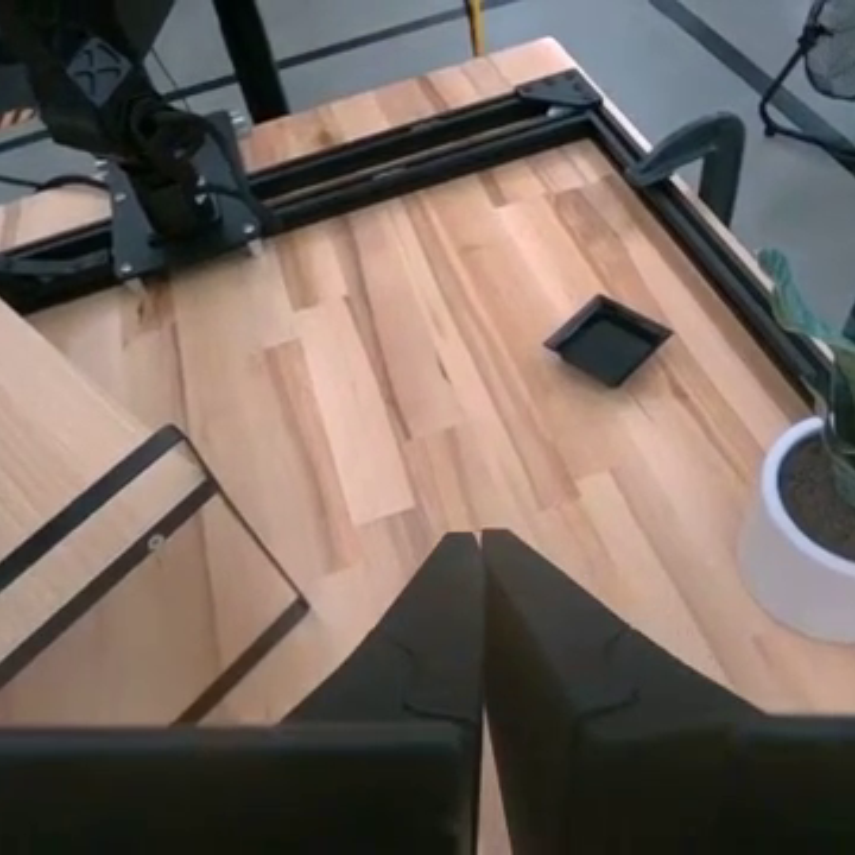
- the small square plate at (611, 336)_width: 56 mm
